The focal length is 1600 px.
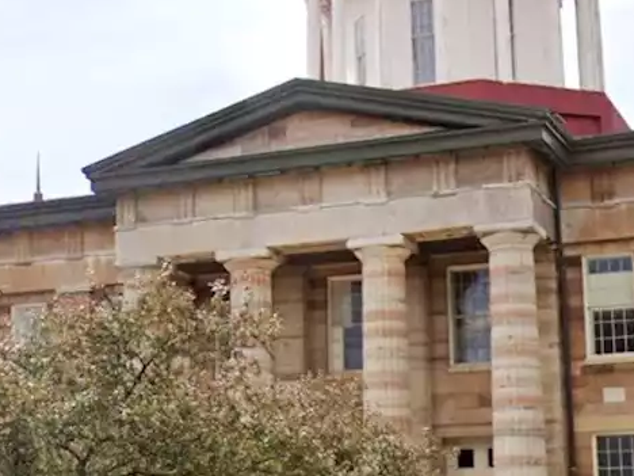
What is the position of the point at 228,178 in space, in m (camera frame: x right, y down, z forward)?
(-2.41, -1.62, 43.32)

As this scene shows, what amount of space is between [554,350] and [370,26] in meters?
15.5

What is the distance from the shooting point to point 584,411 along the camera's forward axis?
137 ft

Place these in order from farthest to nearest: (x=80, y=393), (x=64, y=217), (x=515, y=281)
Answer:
(x=64, y=217) > (x=515, y=281) > (x=80, y=393)

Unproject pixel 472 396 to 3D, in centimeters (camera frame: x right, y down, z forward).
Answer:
(405, 416, 4268)

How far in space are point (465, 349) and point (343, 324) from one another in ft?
11.3

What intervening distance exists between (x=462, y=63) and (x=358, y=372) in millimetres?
12873

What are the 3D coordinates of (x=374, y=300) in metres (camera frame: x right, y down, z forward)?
(1.45, 1.58, 41.08)

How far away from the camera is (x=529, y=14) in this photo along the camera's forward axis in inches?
2047

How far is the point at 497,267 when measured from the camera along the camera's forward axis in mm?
40111

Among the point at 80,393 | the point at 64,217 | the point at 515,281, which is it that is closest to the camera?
the point at 80,393

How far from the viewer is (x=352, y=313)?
44259 mm

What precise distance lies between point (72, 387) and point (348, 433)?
685cm

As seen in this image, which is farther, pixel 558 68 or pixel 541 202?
pixel 558 68

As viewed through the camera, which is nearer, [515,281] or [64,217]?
[515,281]

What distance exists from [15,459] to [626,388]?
904 inches

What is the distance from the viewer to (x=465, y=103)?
134 ft

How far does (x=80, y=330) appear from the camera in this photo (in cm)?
2391

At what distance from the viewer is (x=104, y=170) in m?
44.6

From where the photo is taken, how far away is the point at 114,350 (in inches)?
930

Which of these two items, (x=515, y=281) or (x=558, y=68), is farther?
(x=558, y=68)

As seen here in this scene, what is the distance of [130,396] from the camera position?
23145mm

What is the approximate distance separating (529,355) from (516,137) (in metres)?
5.37
